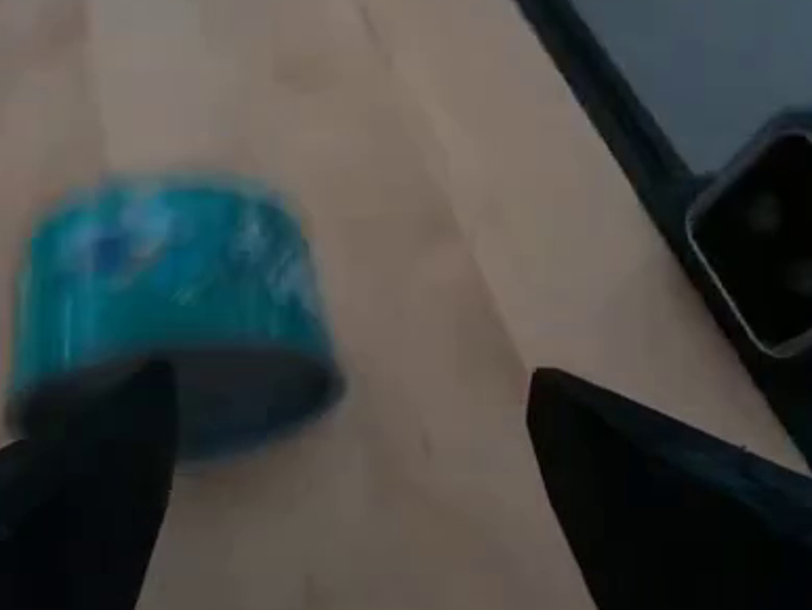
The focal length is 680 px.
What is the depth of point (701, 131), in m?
1.39
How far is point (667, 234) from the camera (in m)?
0.19
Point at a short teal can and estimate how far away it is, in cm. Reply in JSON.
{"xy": [167, 276], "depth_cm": 11.0}
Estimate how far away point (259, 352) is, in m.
0.11
